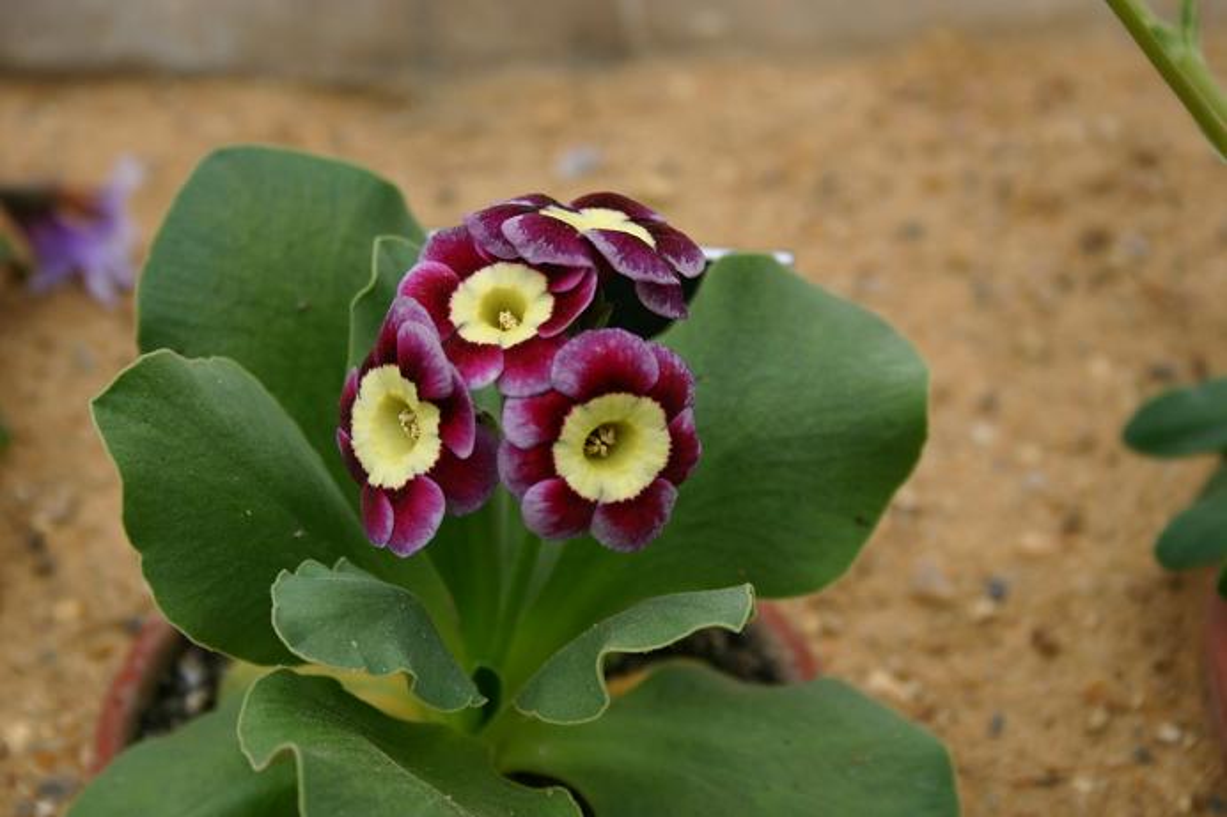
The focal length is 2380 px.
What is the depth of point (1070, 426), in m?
0.440
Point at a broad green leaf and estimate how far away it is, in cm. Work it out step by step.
Location: (761, 451)
Opposite edges: (531, 670), (875, 319)
Apparent size = sqrt((875 - 531)^2 + (670 - 319)^2) = 491 px
True size: about 6.4 cm
Distance = focal length * true size / apparent size = 2380 * 6.4 / 491 = 31.0 cm
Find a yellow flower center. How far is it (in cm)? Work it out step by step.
Location: (394, 429)
Opposite edges: (382, 365), (403, 484)
Apparent size = sqrt((403 - 382)^2 + (484 - 365)^2) = 121 px
True size: about 1.4 cm
Distance = focal length * true size / apparent size = 2380 * 1.4 / 121 = 27.5 cm
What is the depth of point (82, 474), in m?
0.419
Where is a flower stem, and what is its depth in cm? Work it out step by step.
Location: (516, 594)
Opposite edges: (497, 665), (532, 536)
Apparent size = sqrt((532 - 497)^2 + (665 - 536)^2) = 134 px
True size: about 1.8 cm
Distance = focal length * true size / apparent size = 2380 * 1.8 / 134 = 32.0 cm
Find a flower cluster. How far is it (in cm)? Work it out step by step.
Location: (539, 371)
Opposite edges: (369, 534), (678, 233)
Apparent size = sqrt((678 - 369)^2 + (534 - 233)^2) = 431 px
True size: about 4.9 cm
Distance = focal length * true size / apparent size = 2380 * 4.9 / 431 = 27.1 cm
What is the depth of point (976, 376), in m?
0.451
